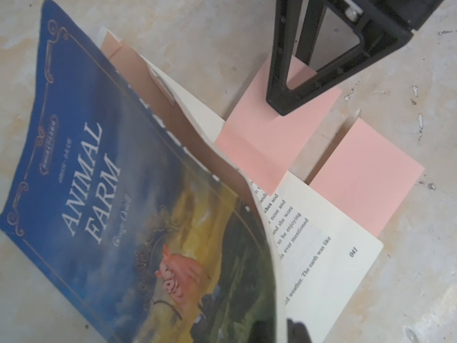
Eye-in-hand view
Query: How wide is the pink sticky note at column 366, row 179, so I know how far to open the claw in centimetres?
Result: 4.9 cm
